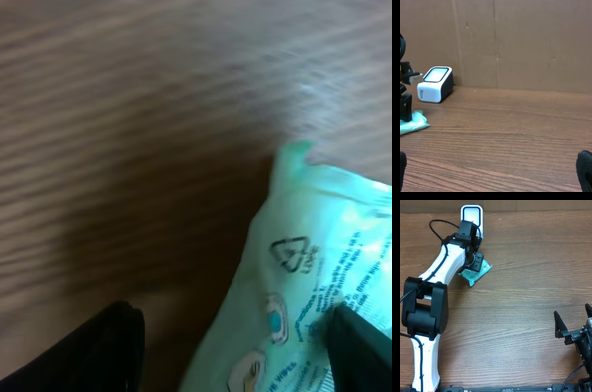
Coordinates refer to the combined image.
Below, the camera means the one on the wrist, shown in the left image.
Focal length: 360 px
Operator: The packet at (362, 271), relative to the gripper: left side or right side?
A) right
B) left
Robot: A)
